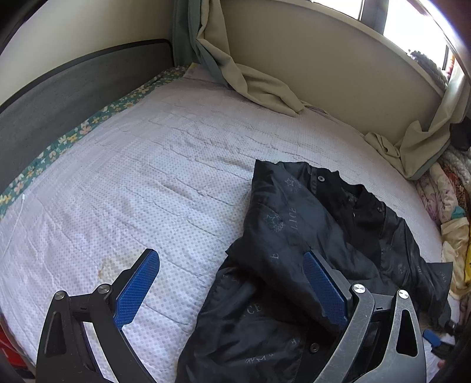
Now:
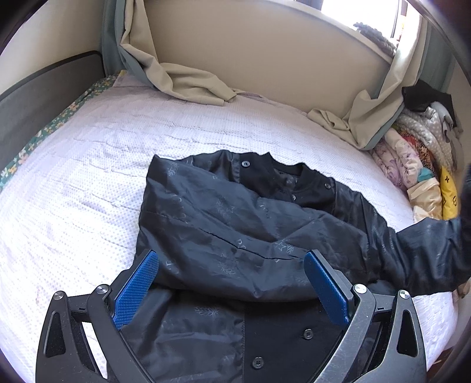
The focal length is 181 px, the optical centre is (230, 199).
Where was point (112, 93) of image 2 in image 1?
[184, 84]
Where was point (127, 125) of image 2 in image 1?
[207, 119]
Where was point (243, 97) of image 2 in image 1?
[310, 110]
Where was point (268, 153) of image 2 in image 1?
[337, 171]
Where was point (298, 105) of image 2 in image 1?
[357, 126]
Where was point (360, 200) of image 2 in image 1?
[403, 226]
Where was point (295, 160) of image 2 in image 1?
[354, 181]
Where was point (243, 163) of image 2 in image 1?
[319, 178]
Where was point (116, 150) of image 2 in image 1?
[198, 141]
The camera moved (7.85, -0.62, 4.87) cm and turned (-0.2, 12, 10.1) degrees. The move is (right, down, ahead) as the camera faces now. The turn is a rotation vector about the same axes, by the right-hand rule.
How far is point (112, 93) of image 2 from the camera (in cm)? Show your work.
In image 1: (184, 84)
Lens distortion: too large to triangulate
Depth by eye ≈ 55.0 cm
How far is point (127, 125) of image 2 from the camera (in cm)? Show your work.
In image 1: (207, 119)
Lens distortion: too large to triangulate
Depth by eye ≈ 42.4 cm
